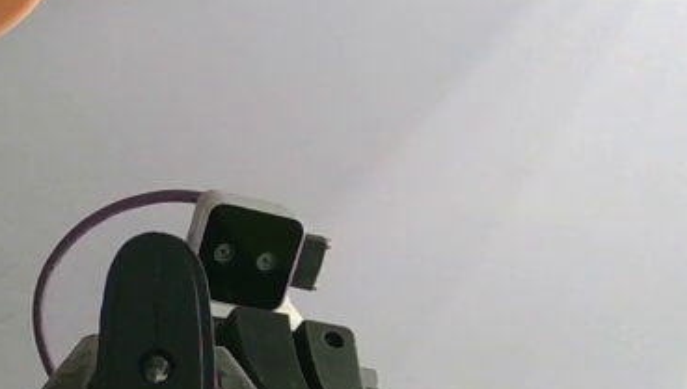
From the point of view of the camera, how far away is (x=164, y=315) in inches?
3.80

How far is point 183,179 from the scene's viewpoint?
2.529ft

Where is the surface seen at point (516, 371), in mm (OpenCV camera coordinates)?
(176, 187, 889)

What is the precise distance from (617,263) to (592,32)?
0.771 ft

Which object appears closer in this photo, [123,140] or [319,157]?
[123,140]

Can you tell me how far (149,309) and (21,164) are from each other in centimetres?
68.9

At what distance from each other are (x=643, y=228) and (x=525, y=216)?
12.7 cm

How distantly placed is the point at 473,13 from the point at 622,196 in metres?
0.244

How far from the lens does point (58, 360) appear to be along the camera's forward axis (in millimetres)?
751

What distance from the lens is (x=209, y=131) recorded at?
774mm

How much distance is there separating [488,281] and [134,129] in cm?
39.1

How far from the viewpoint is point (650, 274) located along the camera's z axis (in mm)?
915

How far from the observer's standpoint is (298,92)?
0.794 m

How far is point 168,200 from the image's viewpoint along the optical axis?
0.767 m

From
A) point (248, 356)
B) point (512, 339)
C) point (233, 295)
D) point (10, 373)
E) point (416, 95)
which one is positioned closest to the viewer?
point (248, 356)

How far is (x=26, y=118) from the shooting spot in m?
0.723

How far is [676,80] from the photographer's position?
0.902 metres

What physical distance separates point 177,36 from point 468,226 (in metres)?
0.346

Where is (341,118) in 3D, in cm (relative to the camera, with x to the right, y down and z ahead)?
(-0.6, -7.3, 80.8)

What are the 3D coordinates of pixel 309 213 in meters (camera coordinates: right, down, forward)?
(-0.036, 0.019, 0.808)

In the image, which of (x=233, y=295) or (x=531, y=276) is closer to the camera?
(x=233, y=295)

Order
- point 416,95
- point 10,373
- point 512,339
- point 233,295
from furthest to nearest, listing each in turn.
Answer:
point 512,339, point 416,95, point 10,373, point 233,295

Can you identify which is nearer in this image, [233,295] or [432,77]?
[233,295]
